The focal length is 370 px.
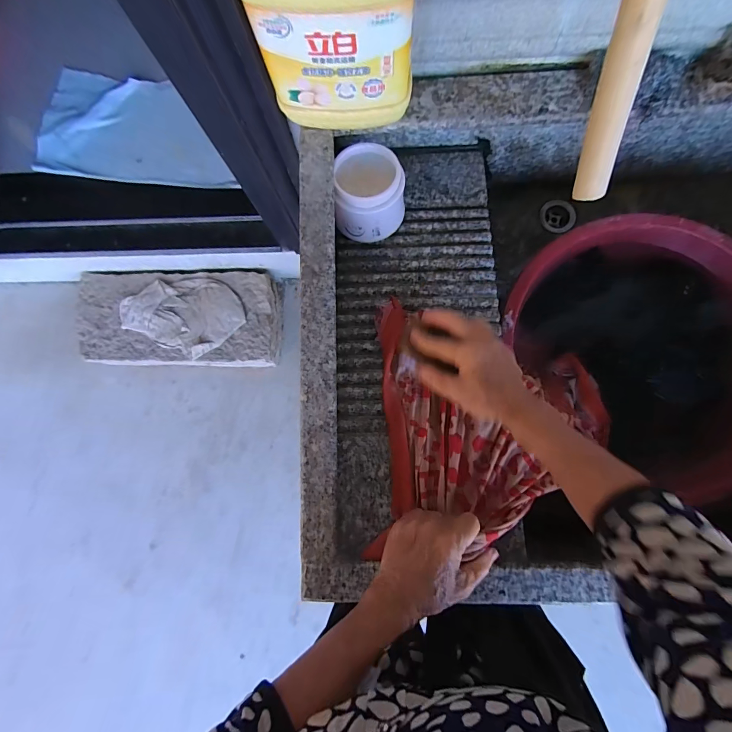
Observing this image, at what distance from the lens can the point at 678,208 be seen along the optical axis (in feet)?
2.000

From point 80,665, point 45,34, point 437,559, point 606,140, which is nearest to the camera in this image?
point 606,140

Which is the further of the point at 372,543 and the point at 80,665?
the point at 80,665

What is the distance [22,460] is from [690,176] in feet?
6.267

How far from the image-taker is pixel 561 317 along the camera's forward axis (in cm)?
59.7

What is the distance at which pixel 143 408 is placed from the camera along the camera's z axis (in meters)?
1.193

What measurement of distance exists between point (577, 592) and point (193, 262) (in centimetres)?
112.8

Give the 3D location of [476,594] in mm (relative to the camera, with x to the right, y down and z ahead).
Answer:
(111, 231, 375)

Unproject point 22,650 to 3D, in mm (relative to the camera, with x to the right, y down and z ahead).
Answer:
(-1101, 913, 1191)

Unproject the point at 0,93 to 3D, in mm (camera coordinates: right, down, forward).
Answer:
(-1051, -785, 1069)

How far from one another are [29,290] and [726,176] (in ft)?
6.241

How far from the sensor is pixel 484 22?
0.385 m

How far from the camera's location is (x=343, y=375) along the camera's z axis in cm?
47.1

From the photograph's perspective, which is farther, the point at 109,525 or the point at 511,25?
the point at 109,525

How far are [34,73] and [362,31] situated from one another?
135.9 centimetres

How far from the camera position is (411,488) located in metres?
0.420

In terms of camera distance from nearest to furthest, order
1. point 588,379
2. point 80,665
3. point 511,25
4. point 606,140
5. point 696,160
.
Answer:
point 606,140 → point 511,25 → point 588,379 → point 696,160 → point 80,665

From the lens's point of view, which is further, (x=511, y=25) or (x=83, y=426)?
(x=83, y=426)

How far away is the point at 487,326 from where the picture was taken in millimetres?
393

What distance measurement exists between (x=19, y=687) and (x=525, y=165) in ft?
6.574

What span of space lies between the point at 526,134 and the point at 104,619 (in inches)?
66.37

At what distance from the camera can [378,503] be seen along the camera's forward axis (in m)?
0.426

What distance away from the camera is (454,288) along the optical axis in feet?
1.621
